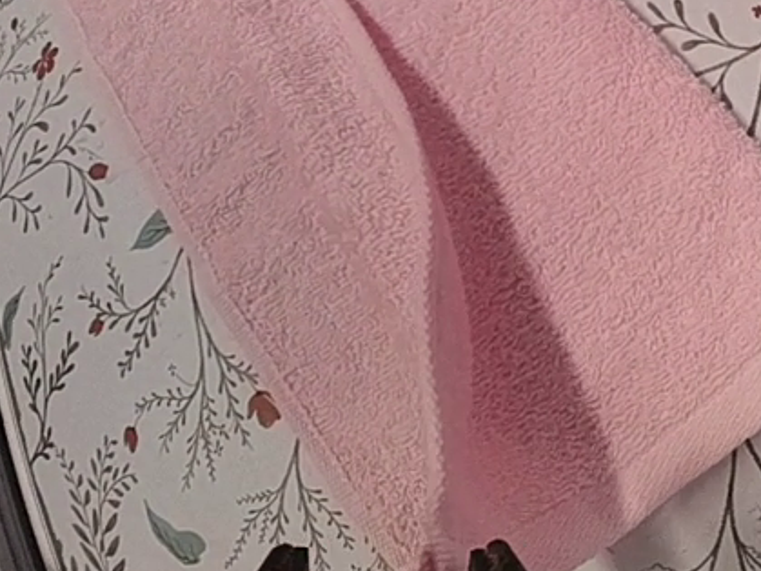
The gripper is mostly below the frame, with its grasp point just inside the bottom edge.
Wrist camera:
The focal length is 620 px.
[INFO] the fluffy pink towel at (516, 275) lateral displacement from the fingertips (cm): 3.4 right
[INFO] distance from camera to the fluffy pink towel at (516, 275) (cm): 15.8
